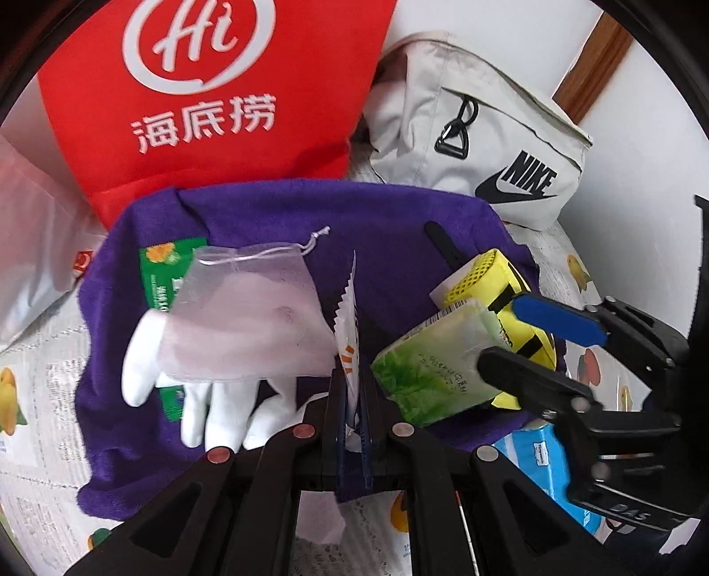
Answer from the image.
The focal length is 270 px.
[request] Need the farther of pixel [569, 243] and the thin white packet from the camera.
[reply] Pixel [569, 243].
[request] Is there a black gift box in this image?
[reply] no
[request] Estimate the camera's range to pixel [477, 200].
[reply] It's roughly 0.236 metres from the lens.
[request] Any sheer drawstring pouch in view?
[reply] yes
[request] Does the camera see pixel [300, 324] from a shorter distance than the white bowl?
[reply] I can't spot any white bowl.
